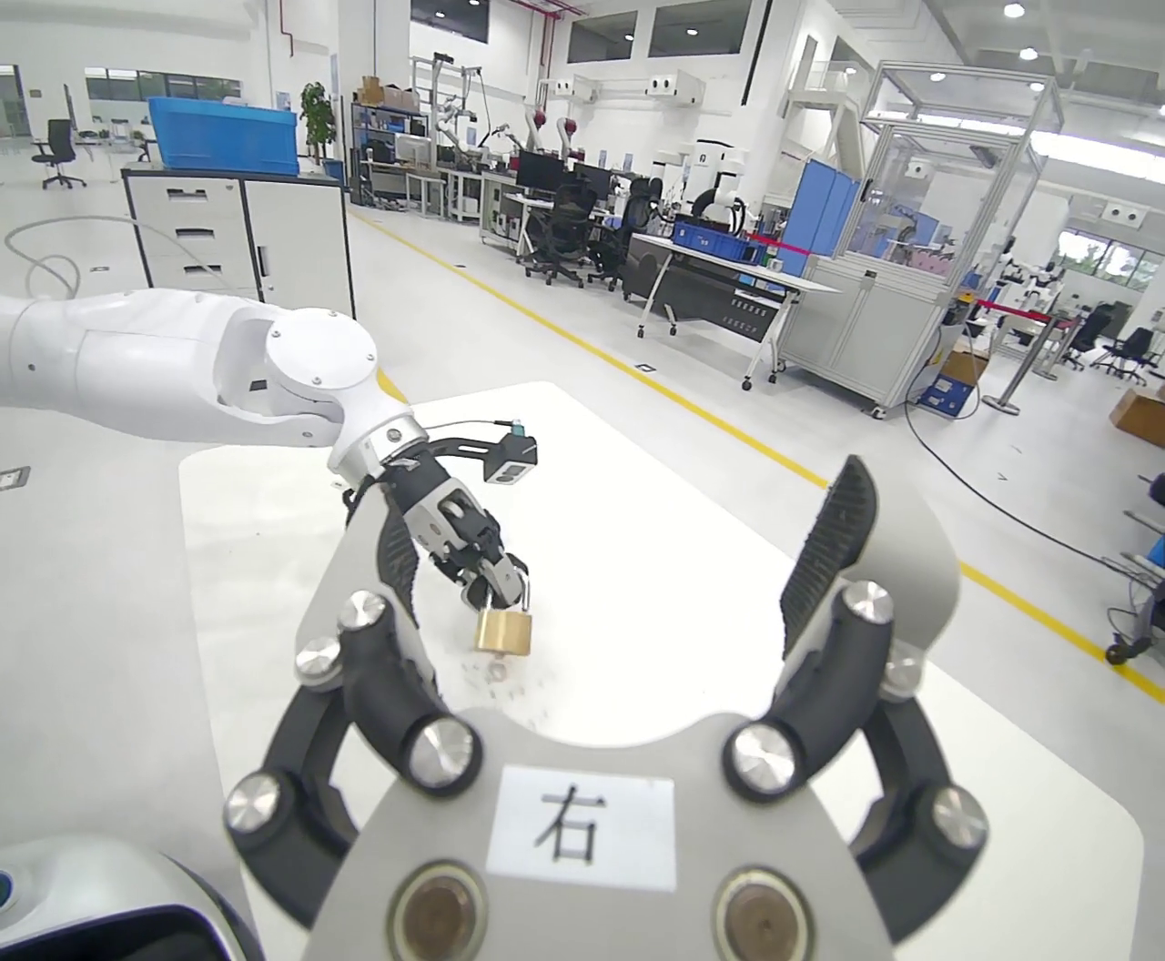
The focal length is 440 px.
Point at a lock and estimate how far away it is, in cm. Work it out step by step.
Pixel: (502, 632)
Edge pixels: (481, 610), (529, 614)
Size in the image = √((529 − 481)² + (614 − 610)²) = 48 px
True size ≈ 4.1 cm
Depth = focal length × true size ÷ size in the image = 440 × 4.1 ÷ 48 = 37.6 cm
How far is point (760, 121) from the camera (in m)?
5.37
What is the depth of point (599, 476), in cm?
65.5
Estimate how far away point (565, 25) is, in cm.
620.6
